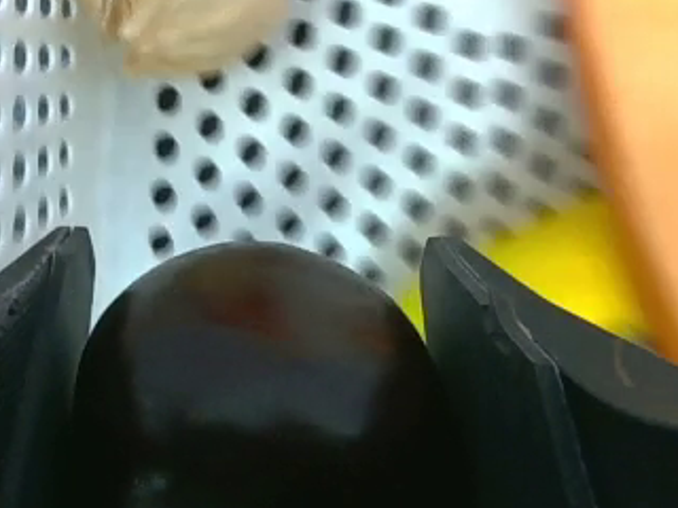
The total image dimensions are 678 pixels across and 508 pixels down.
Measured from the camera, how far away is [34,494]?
111 mm

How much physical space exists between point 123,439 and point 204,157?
0.112 meters

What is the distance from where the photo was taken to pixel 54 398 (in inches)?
4.73

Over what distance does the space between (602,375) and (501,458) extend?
0.024 m

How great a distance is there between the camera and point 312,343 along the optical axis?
4.34 inches

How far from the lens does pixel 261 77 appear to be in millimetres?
203

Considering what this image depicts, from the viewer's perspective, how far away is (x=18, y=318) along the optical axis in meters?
0.104

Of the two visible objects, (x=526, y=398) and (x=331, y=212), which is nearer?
(x=526, y=398)

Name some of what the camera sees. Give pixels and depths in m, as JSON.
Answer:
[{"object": "dark round fruit", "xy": [259, 473], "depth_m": 0.100}]

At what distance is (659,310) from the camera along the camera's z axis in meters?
0.170

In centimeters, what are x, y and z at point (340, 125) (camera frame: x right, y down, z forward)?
(0.0, -3.2, 20.7)

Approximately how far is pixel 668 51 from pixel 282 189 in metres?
0.093

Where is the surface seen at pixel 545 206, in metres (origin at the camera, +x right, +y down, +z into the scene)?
(0.049, -0.012, 0.202)

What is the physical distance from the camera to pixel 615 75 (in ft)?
0.549

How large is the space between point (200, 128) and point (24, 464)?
11.5 centimetres

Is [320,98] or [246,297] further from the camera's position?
[320,98]

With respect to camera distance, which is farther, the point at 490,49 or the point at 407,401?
the point at 490,49

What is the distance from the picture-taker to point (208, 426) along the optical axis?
10.2 cm
